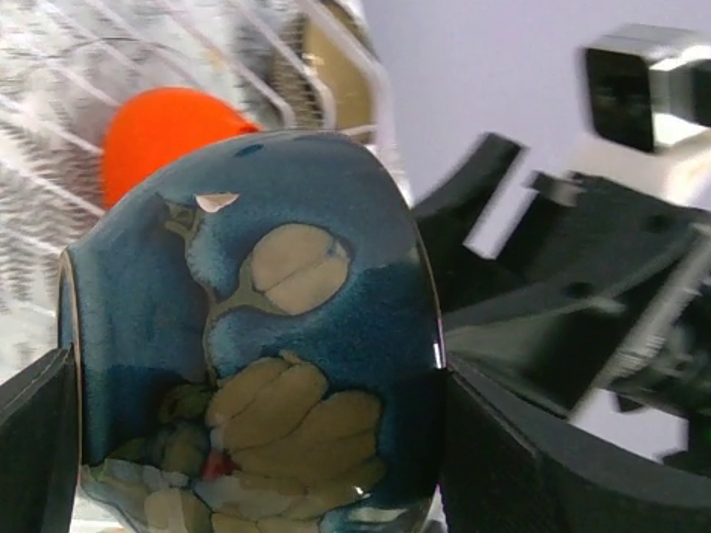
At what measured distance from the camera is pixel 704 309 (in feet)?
0.962

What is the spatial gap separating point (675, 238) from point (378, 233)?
0.436 feet

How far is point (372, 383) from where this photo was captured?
0.397ft

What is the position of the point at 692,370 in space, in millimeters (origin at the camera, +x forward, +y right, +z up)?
(296, 141, -44)

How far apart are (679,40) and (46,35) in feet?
0.977

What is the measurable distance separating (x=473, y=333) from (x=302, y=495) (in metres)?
0.115

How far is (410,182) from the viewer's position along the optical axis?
2.520 feet

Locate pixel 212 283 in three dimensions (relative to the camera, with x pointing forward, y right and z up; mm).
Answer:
(125, -28, -3)

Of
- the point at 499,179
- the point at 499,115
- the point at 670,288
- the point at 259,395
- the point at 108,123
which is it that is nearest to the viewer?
the point at 259,395

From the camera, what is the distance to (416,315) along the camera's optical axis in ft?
0.417

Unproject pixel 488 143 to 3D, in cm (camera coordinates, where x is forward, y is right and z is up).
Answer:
(30.7, 5.9, 5.6)

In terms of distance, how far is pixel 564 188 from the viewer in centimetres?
28.1

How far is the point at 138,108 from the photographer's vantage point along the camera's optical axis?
330mm

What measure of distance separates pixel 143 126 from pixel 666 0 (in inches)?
19.87

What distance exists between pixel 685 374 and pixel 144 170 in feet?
0.859

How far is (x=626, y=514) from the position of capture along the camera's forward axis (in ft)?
0.216

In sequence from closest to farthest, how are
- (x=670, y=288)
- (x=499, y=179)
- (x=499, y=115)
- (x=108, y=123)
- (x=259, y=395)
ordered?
(x=259, y=395)
(x=670, y=288)
(x=499, y=179)
(x=108, y=123)
(x=499, y=115)

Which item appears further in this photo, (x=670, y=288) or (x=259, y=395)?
(x=670, y=288)

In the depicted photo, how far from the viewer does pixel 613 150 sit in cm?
28.3

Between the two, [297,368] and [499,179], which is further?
[499,179]

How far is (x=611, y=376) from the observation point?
0.229 meters

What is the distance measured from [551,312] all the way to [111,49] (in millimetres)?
294
